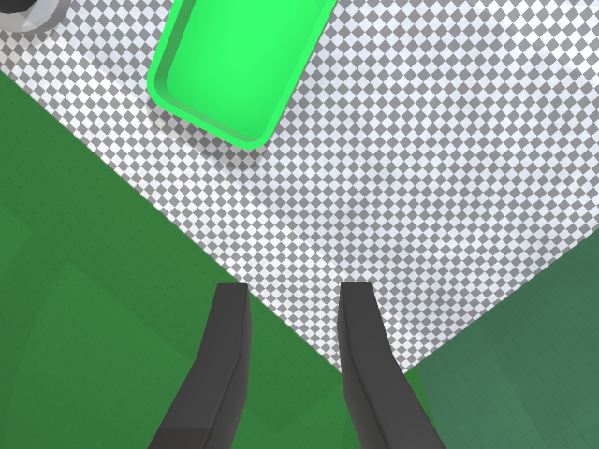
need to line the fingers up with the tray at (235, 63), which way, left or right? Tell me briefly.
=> Confirmed: left.
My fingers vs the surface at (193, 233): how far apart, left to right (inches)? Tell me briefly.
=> Looks like 4 in to the left.
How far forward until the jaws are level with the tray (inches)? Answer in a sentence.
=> It's 12 in.
